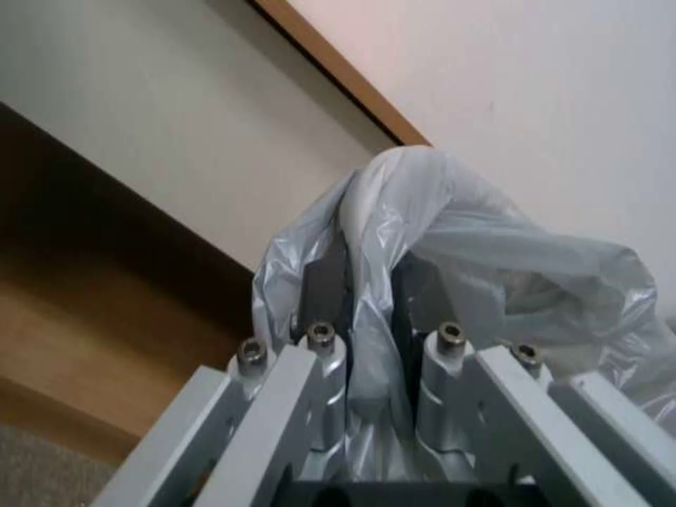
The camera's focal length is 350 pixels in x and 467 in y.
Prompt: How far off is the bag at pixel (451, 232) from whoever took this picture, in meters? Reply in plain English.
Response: From the lens, the bag at pixel (451, 232) is about 0.144 m away.

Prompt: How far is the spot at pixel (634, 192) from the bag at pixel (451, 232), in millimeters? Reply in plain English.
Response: A straight line from the spot at pixel (634, 192) to the bag at pixel (451, 232) would be 736 mm long.

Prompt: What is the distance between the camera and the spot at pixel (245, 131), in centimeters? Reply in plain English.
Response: Along the camera's viewing axis, the spot at pixel (245, 131) is 25.6 cm out.

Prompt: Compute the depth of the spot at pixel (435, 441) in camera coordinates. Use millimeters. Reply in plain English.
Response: The estimated depth of the spot at pixel (435, 441) from the camera is 98 mm.

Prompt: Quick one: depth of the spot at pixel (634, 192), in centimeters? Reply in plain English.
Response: In camera coordinates, the spot at pixel (634, 192) has a depth of 65.6 cm.

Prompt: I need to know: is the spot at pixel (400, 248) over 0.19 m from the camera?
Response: No

